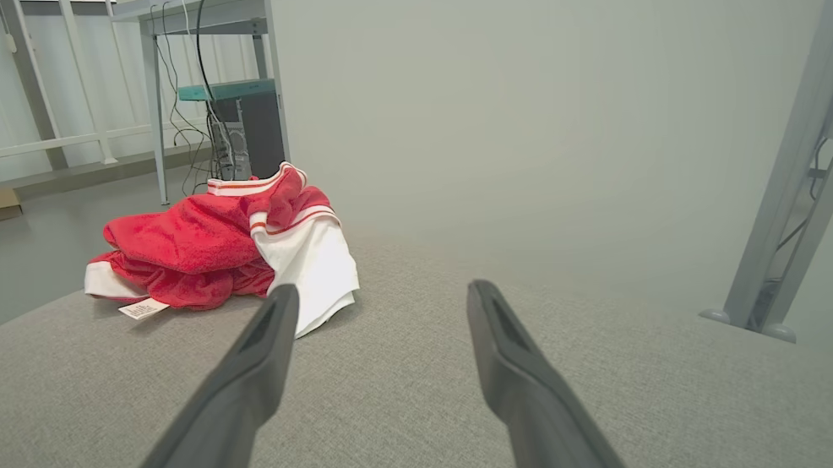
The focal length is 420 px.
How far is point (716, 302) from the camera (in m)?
0.569
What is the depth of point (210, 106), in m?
1.699
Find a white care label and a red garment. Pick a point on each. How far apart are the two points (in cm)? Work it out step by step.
White care label: pixel (149, 307), depth ≈ 36.1 cm
Red garment: pixel (187, 256), depth ≈ 35.1 cm
Offset across the image ≈ 5.8 cm
Depth offset = 36.1 - 35.1 = 1.0 cm
Total distance = √(offset across the image² + depth offset²) = √(5.8² + 1.0²) = 5.9 cm
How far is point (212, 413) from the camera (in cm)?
6.8
